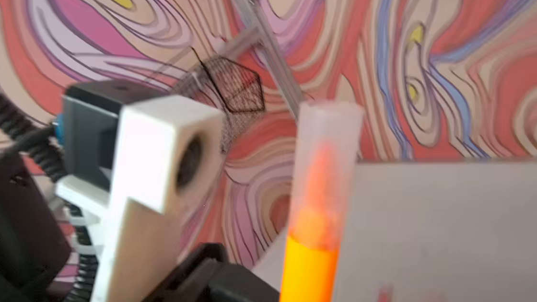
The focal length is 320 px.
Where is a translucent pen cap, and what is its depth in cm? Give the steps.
Pixel: (327, 195)
Endpoints: (317, 247), (332, 101)
Apparent span = sqrt((332 - 317)**2 + (247 - 101)**2) = 147 px
Actual span ~ 3.7 cm
Depth = focal length * actual span / apparent span = 320 * 3.7 / 147 = 8.1 cm
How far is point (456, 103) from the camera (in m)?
0.582
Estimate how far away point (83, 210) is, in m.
0.111
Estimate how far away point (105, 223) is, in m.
0.106
